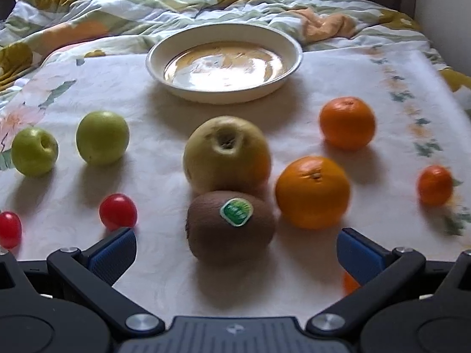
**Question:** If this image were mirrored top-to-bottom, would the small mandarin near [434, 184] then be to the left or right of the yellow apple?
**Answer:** right

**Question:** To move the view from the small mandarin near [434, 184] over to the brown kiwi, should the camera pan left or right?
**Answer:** left

